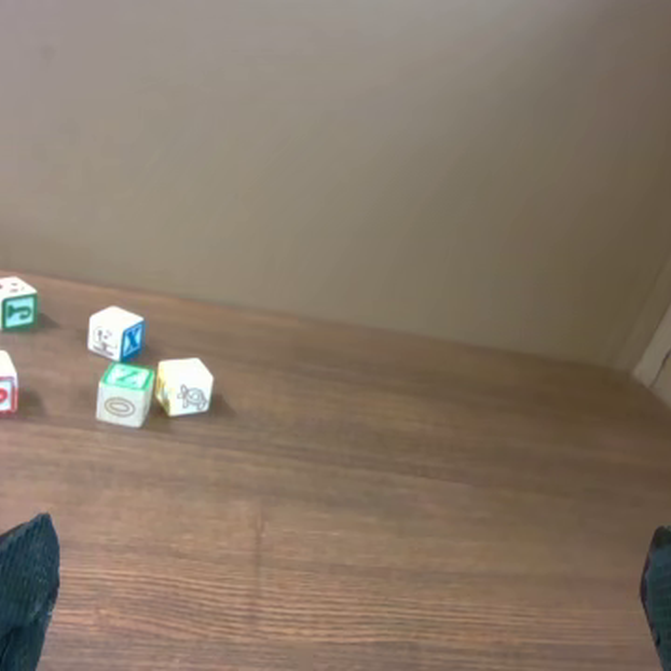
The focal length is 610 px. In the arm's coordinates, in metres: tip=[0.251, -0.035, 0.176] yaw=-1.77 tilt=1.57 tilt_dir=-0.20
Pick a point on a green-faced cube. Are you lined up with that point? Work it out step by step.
Green-faced cube: at (127, 381)
Where the gripper would land, going straight down: below the picture
Error right in the picture ≈ -0.116 m
Error up in the picture ≈ 0.281 m
Picture right, in the arm's axes = (cos(yaw), sin(yaw)) = (cos(-1.77), sin(-1.77)) = (-0.198, -0.980)
Picture up, in the arm's axes = (-sin(yaw), cos(yaw)) = (0.980, -0.198)
Move = error right × picture right + error up × picture up = -0.116 × (-0.198, -0.980) + 0.281 × (0.980, -0.198) = (0.298, 0.058) m
New position = tip + move = (0.251, -0.035) + (0.298, 0.058) = (0.549, 0.023) m
Distance to move = √(0.298² + 0.058²) = 0.304 m
Lined up (within 0.02 m)? 0.304 ≥ 0.02, so no
